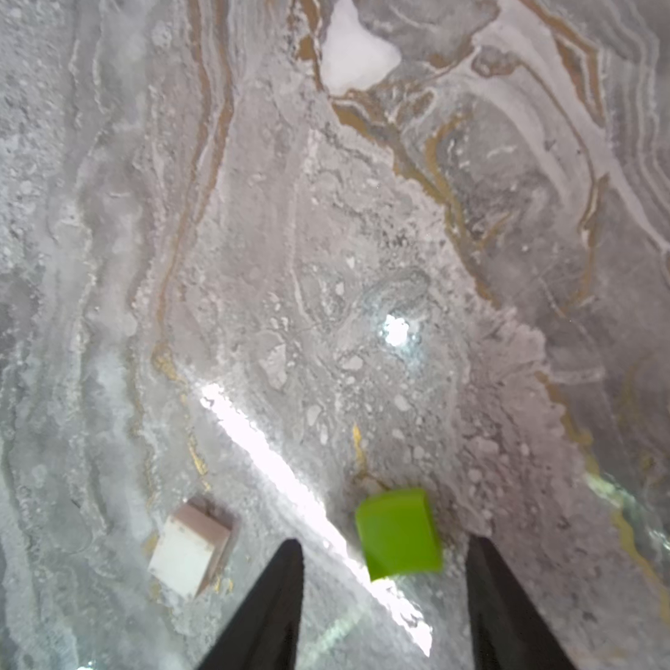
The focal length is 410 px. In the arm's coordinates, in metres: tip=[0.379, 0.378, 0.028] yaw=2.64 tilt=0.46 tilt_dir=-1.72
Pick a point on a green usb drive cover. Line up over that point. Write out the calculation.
Green usb drive cover: pixel (397, 531)
Spot straight below the gripper: (386, 553)
Offset right in the picture ≈ 0.003 m
Offset up in the picture ≈ 0.005 m
Picture right, in the arm's axes = (cos(yaw), sin(yaw)) = (cos(2.64), sin(2.64)) = (-0.877, 0.481)
Picture up, in the arm's axes = (-sin(yaw), cos(yaw)) = (-0.481, -0.877)
Move = offset right × picture right + offset up × picture up = 0.003 × (-0.877, 0.481) + 0.005 × (-0.481, -0.877) = (-0.005, -0.003) m
Target = tip + move = (0.379, 0.378) + (-0.005, -0.003) = (0.374, 0.375) m
Length of the move = √((-0.005)² + (-0.003)²) = 0.006 m
Already lined up (within 0.02 m)? 0.006 < 0.02, so yes
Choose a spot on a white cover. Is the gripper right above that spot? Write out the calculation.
White cover: pixel (191, 550)
Spot straight below the gripper: (386, 553)
Offset right in the picture ≈ -0.052 m
Offset up in the picture ≈ -0.005 m
Picture right, in the arm's axes = (cos(yaw), sin(yaw)) = (cos(2.64), sin(2.64)) = (-0.877, 0.481)
Picture up, in the arm's axes = (-sin(yaw), cos(yaw)) = (-0.481, -0.877)
Move = offset right × picture right + offset up × picture up = -0.052 × (-0.877, 0.481) + (-0.005) × (-0.481, -0.877) = (0.048, -0.021) m
Target = tip + move = (0.379, 0.378) + (0.048, -0.021) = (0.427, 0.357) m
Length of the move = √(0.048² + (-0.021)²) = 0.052 m
Lined up (within 0.02 m)? 0.052 ≥ 0.02, so no
